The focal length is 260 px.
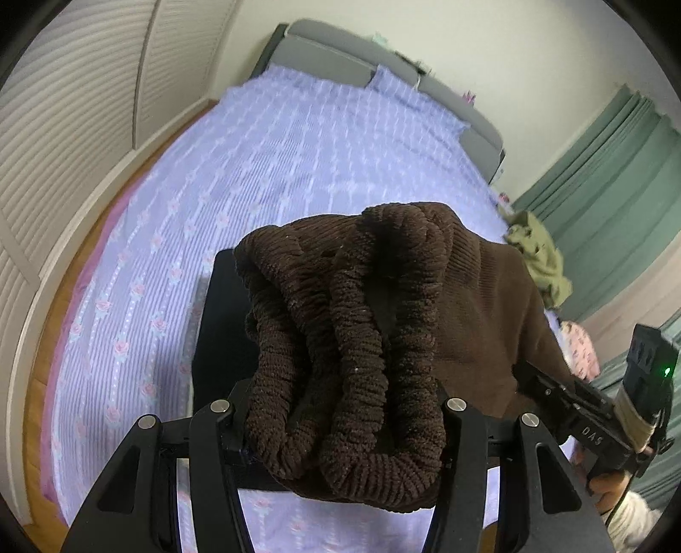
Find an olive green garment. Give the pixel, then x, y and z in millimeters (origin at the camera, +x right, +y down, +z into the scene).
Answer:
[538,259], at (978, -149, 991)

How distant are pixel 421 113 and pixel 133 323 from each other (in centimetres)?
164.2

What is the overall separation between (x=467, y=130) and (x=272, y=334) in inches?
76.72

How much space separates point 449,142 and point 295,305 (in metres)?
1.56

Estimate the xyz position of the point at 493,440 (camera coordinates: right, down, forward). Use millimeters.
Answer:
(49, 47, 62)

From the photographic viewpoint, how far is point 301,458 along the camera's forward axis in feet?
0.22

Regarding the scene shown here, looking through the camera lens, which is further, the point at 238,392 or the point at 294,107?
the point at 294,107

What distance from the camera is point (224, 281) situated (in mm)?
291

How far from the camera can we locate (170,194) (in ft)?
1.30

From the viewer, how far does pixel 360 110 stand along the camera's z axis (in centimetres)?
100.2

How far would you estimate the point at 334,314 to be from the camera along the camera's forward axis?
83 mm

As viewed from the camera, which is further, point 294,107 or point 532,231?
point 532,231

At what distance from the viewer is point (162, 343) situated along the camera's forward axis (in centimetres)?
28.1

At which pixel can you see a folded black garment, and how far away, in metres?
(221, 340), 0.258 metres

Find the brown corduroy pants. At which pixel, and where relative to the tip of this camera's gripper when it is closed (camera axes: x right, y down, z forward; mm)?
(383, 323), offset (15, -24, -46)

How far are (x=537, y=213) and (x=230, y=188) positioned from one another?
8.072ft

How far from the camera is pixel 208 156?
1.586 feet

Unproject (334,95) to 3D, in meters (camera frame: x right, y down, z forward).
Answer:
(-0.013, -0.940, 1.012)

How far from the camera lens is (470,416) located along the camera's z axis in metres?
0.07

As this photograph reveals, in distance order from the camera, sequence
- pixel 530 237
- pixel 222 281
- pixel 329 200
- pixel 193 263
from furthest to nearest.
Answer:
1. pixel 530 237
2. pixel 329 200
3. pixel 193 263
4. pixel 222 281
